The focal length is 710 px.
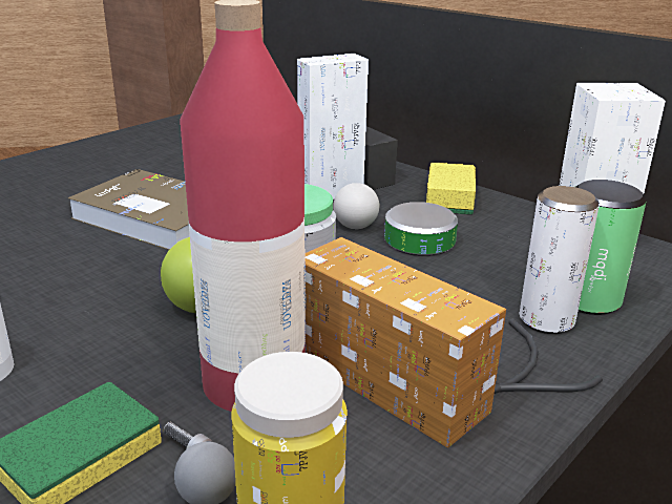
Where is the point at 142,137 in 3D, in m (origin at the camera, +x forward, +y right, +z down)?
(1.198, -0.327, -0.194)

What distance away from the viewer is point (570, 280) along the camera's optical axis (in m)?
0.657

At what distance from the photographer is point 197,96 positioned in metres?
0.483

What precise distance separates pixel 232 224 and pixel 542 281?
1.031 ft

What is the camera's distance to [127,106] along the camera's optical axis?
2.242 m

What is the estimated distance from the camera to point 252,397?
14.26 inches

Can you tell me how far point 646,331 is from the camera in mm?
696

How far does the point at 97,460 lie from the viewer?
0.497m

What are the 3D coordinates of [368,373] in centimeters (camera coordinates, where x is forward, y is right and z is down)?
(58.4, 2.6, 9.9)

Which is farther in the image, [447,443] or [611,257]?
[611,257]

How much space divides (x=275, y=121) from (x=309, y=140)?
44.3cm

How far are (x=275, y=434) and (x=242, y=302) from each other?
0.185 meters

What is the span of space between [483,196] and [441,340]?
1.677ft

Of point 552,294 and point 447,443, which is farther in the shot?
point 552,294

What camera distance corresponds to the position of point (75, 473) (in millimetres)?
486

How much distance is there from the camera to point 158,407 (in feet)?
1.905

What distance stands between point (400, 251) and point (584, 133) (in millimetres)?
244

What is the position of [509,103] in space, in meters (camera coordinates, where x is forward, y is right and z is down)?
(1.117, 0.270, -0.231)

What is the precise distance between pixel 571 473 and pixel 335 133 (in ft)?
2.534

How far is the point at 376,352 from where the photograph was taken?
56.8 centimetres
